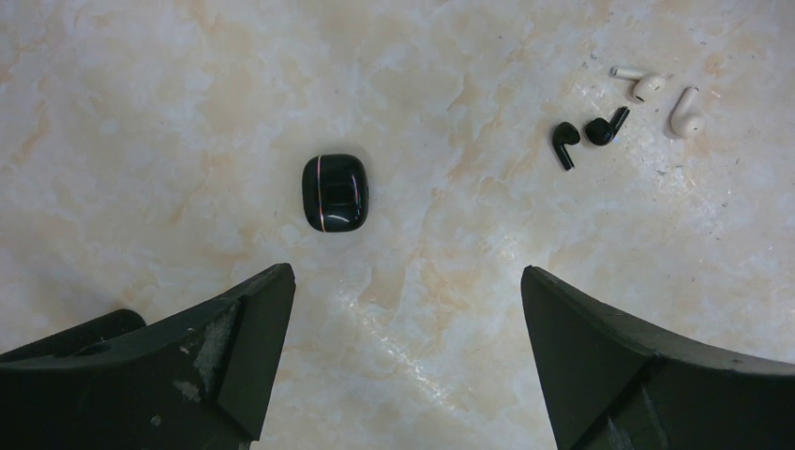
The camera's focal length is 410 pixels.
The side offset from the fingertips to the black charging case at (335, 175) works out to 4.6 cm to the left.
In camera coordinates, the black charging case has a depth of 27.0 cm.
